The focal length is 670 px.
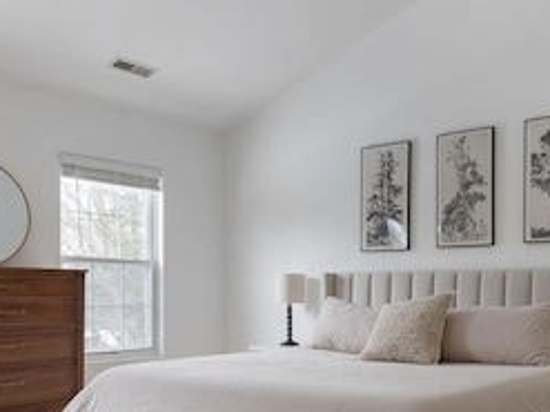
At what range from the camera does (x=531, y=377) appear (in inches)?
109

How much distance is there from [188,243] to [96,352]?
118 cm

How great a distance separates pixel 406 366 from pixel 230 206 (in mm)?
2955

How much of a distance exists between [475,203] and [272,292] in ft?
6.12

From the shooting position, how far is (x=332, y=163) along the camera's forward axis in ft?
16.9

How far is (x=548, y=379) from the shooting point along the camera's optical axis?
2802 millimetres

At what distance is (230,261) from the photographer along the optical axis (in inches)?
229

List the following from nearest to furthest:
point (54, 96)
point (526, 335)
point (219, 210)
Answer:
1. point (526, 335)
2. point (54, 96)
3. point (219, 210)

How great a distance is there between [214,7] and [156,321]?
7.79 feet

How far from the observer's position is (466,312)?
3.57 m

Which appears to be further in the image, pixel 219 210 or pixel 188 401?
pixel 219 210

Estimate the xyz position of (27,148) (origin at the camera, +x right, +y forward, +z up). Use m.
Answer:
(-1.61, 4.68, 0.34)

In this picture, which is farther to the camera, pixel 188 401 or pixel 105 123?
pixel 105 123

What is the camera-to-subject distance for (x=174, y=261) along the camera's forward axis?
17.9 ft

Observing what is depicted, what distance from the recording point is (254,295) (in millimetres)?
5569

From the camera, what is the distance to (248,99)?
5554 millimetres

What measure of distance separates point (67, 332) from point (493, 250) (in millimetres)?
2729

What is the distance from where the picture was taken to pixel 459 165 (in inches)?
174

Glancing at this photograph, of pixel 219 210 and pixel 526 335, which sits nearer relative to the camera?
pixel 526 335

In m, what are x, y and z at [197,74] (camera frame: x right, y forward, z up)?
(-0.54, 5.04, 0.90)

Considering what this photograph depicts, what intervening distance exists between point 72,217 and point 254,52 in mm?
1723

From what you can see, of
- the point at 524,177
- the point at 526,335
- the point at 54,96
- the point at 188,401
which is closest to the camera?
the point at 188,401

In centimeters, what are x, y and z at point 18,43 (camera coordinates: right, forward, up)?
(-150, 431, 92)
